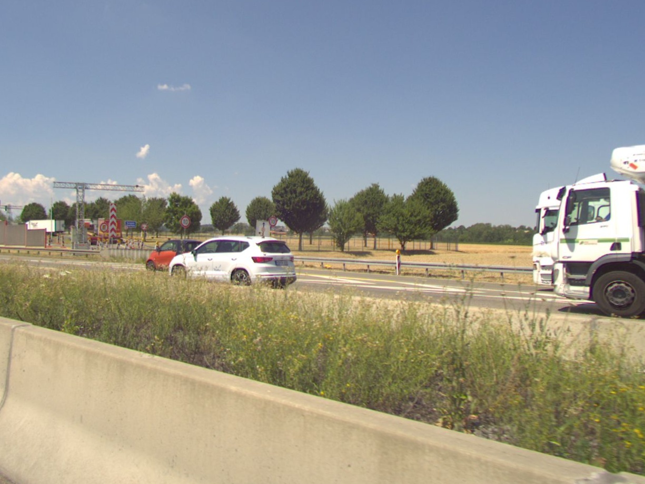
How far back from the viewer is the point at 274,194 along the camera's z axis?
66805 mm

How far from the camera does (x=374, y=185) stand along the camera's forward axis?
7796 cm

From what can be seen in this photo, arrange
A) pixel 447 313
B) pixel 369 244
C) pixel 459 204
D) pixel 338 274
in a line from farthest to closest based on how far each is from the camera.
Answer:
pixel 459 204 > pixel 369 244 > pixel 447 313 > pixel 338 274

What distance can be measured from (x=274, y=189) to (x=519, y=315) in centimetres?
5758

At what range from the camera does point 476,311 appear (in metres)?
12.1

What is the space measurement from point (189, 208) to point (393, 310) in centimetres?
6219

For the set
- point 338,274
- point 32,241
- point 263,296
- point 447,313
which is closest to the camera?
point 338,274

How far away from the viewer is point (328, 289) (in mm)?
17274

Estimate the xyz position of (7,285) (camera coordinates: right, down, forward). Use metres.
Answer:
(-4.51, 0.61, 7.10)

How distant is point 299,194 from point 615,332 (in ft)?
188

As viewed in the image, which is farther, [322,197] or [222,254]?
[322,197]

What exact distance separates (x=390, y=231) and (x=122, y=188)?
38.4 meters

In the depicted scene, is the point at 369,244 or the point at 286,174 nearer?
the point at 286,174

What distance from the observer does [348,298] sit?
14407 millimetres

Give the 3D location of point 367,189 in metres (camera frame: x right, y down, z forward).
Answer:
(6.28, -7.31, 76.84)

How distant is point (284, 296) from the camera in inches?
573

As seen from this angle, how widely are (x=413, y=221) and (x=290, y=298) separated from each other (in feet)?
199

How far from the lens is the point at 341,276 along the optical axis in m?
4.30

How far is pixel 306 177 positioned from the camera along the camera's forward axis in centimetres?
6733

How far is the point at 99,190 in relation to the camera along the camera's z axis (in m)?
48.8

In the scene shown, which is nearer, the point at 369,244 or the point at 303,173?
the point at 303,173

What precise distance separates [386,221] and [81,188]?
41069mm

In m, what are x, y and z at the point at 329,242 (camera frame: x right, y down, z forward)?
(0.75, 0.07, 68.66)
